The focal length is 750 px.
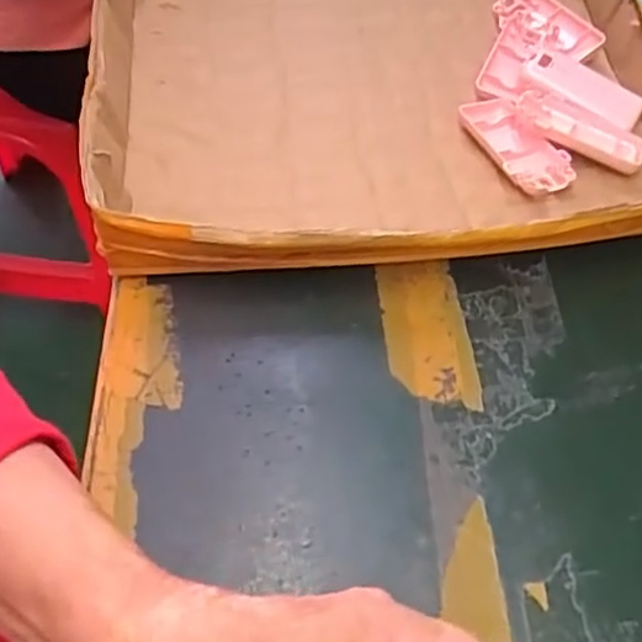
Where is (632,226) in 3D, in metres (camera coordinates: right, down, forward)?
(0.195, -0.060, 0.454)

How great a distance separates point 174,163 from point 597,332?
0.29 meters

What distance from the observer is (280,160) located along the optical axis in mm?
514

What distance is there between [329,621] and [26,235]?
128.2cm

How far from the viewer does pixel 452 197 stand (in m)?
0.50

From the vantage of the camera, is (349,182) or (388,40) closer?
(349,182)

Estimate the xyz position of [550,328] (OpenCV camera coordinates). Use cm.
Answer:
(14.0, 0.4, 45.1)

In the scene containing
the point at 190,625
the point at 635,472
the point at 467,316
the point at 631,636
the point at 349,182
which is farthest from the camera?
the point at 349,182

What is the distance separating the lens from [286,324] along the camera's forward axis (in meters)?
0.45

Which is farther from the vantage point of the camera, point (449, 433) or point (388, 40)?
point (388, 40)

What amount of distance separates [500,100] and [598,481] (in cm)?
28.0

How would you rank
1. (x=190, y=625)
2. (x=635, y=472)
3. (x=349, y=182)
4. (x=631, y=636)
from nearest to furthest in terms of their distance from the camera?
(x=190, y=625) < (x=631, y=636) < (x=635, y=472) < (x=349, y=182)

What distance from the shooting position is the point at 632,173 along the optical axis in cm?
50.3

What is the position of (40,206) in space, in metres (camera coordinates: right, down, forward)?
(-0.493, -0.206, 1.341)

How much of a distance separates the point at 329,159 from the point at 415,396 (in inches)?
7.42

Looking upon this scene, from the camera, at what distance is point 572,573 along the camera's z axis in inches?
14.84

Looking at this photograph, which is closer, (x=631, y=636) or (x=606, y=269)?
(x=631, y=636)

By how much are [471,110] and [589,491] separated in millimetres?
276

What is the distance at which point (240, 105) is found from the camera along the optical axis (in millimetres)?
533

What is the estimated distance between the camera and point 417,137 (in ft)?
1.72

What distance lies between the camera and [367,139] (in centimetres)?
52.8

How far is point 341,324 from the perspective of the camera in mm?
451

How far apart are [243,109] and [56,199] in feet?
2.92
